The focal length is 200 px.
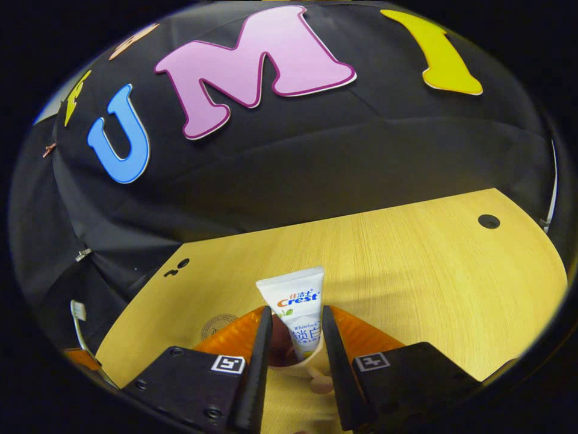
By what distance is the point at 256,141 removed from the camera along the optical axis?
0.351 m

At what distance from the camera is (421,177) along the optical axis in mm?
348

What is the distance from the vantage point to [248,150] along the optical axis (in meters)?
0.366

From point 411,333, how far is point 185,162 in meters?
0.545

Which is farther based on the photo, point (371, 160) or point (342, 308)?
point (371, 160)

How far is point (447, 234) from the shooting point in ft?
0.863

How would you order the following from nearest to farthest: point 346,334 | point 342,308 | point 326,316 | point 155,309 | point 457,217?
point 346,334 < point 326,316 < point 342,308 < point 457,217 < point 155,309

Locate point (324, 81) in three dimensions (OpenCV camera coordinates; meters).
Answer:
(0.060, -0.268, 0.256)

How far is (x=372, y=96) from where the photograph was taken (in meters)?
0.260

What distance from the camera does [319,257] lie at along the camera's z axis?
0.361 meters

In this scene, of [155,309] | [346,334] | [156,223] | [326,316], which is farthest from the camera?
[156,223]

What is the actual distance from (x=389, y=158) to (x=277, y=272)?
0.343 m

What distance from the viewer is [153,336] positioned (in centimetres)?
28.1

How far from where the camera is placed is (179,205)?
50.0 centimetres

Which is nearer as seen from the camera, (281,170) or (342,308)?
(342,308)

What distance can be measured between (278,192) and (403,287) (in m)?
0.334

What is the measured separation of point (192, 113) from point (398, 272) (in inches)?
19.58

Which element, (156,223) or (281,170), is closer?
(281,170)

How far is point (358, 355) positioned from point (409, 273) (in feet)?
0.735

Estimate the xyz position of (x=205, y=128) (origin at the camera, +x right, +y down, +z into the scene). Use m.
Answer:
(-0.171, -0.204, 0.331)

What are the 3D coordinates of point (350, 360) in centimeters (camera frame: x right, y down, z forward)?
(2.9, 7.9, 6.6)

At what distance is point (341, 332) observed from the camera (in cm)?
9.5

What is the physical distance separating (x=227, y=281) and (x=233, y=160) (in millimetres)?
299
